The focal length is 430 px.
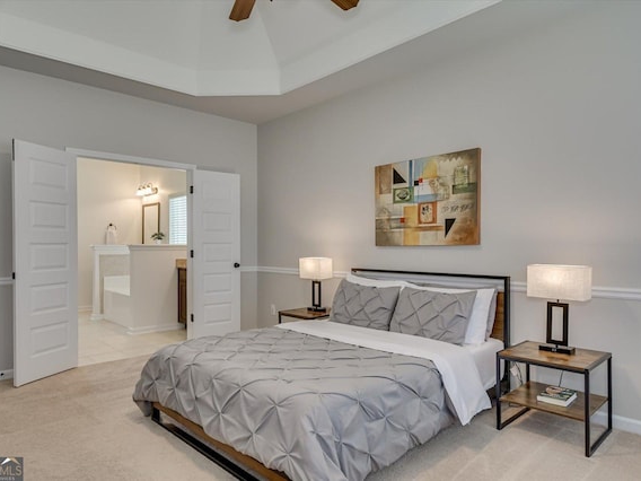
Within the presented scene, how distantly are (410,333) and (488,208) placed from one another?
3.99ft

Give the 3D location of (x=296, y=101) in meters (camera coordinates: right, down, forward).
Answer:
(-0.28, -1.59, 4.93)

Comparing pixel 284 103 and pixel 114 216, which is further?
pixel 114 216

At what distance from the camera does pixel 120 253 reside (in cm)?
762

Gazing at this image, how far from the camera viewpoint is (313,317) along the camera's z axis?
439cm

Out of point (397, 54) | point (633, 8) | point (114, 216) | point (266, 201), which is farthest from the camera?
point (114, 216)

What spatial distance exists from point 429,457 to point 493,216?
1.95 metres

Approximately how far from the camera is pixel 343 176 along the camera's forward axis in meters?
4.78

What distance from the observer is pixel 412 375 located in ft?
8.09

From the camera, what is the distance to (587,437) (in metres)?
2.50

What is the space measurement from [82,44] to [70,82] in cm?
57

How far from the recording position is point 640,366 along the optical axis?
2857 mm

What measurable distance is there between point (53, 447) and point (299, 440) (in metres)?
1.74

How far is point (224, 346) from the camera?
2969mm

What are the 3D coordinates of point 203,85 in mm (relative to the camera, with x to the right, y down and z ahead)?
(-1269, -1685, 4676)

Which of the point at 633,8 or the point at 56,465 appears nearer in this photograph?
the point at 56,465

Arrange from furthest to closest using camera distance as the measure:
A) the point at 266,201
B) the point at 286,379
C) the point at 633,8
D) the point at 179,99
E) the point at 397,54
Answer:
the point at 266,201, the point at 179,99, the point at 397,54, the point at 633,8, the point at 286,379

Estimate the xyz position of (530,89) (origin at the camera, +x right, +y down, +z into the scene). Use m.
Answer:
(1.61, -1.15, 3.34)

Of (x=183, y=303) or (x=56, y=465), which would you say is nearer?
(x=56, y=465)

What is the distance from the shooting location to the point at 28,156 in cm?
382

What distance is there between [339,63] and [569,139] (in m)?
2.07

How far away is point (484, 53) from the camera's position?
3.59 metres

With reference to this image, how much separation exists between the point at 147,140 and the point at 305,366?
3554mm
